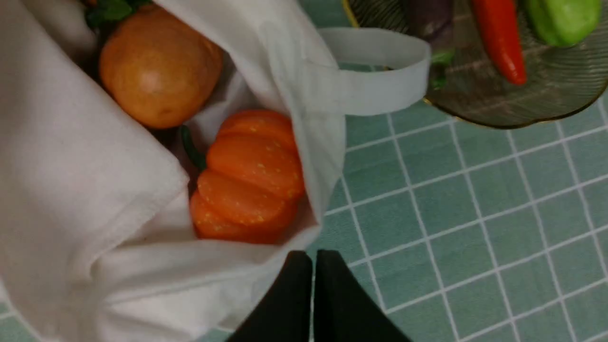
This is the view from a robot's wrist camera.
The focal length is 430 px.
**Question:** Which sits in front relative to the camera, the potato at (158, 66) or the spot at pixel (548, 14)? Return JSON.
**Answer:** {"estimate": "potato at (158, 66)"}

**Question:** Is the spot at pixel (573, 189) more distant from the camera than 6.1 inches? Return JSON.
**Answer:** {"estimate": true}

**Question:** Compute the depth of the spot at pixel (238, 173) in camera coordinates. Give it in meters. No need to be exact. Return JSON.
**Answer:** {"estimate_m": 0.21}

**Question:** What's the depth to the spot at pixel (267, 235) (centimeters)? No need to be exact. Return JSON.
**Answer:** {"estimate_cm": 21}

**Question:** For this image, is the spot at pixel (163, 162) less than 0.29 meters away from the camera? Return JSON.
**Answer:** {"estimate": true}

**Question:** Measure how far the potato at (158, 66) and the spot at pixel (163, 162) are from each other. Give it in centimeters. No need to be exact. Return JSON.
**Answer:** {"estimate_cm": 5}

